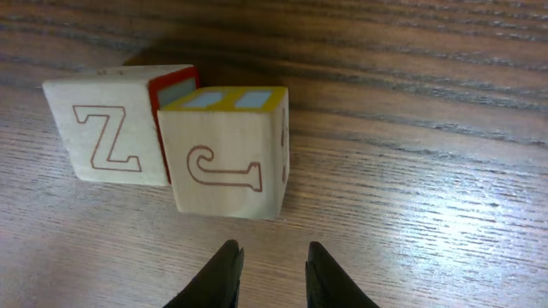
Measured from the camera, the point at (x=14, y=130) sits behind the point at (x=221, y=140) by 5.0 cm.
Between the point at (x=358, y=67) and the point at (x=14, y=254), the one closer to the camera is the point at (x=358, y=67).
The range from the camera to the point at (x=66, y=56) is 10.0 cm.
Between the point at (x=292, y=226) and the point at (x=288, y=113), the one more in the foreground is the point at (x=288, y=113).
From the point at (x=66, y=56) to the point at (x=221, y=140) it is 7.7 cm.
